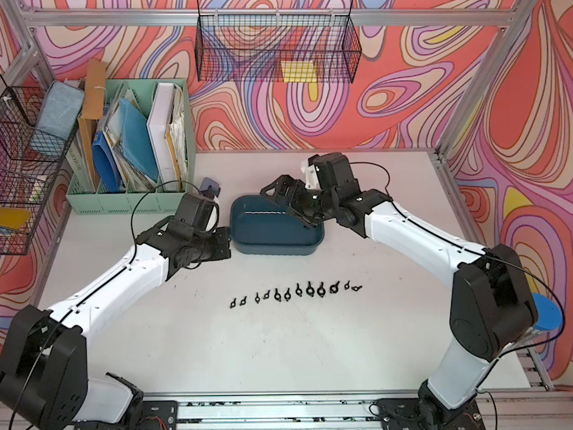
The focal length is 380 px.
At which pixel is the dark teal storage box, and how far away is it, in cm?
(257, 227), 104.3 cm
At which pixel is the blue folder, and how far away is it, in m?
(138, 150), 0.976 m
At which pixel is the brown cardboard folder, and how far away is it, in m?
(93, 110), 0.857 m
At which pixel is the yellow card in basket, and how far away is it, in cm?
(14, 218), 68.9 cm
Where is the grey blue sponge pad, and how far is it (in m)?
(62, 101), 0.820 m
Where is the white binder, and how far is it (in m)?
(167, 116), 0.943 m
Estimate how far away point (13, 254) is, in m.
0.697
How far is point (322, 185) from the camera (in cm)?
72.3
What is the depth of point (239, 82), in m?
1.079
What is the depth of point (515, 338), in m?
0.486
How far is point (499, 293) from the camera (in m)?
0.516
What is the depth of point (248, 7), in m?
0.919
